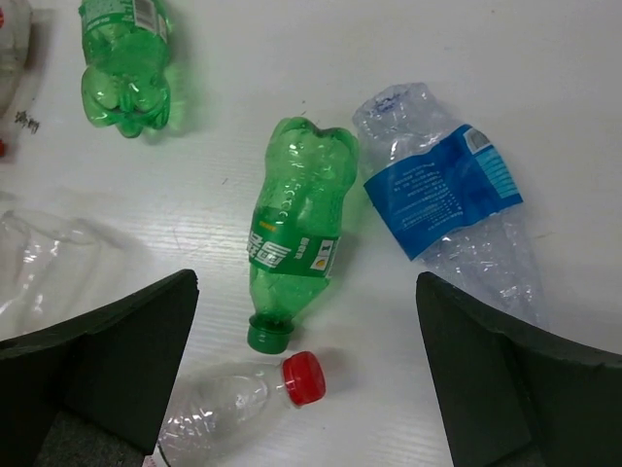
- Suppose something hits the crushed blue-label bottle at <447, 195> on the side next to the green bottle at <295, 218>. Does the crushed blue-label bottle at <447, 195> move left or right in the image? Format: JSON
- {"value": "right"}
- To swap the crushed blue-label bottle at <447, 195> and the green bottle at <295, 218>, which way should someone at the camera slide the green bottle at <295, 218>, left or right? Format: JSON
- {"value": "right"}
